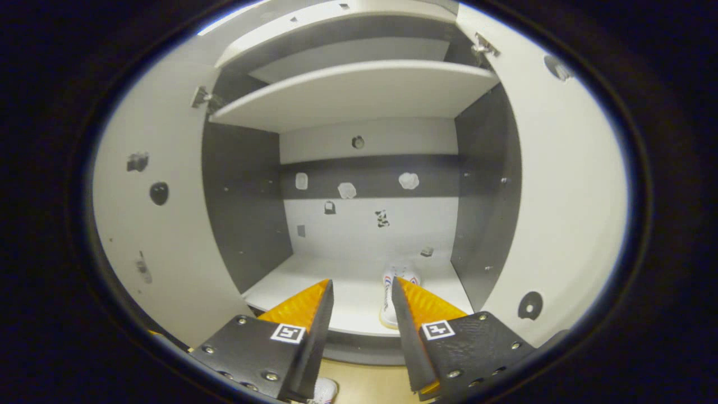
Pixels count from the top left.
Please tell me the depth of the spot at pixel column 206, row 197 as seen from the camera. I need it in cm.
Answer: 24.5 cm
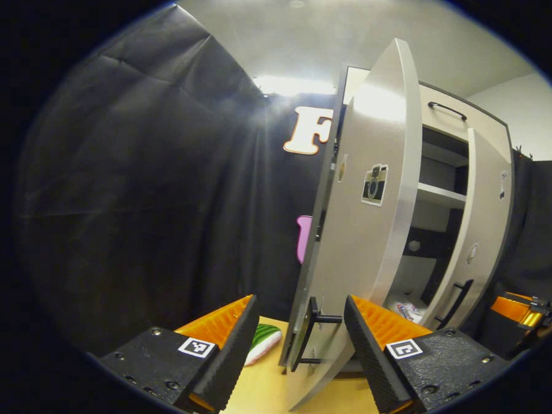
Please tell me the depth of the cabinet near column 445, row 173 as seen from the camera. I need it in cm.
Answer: 48.8 cm
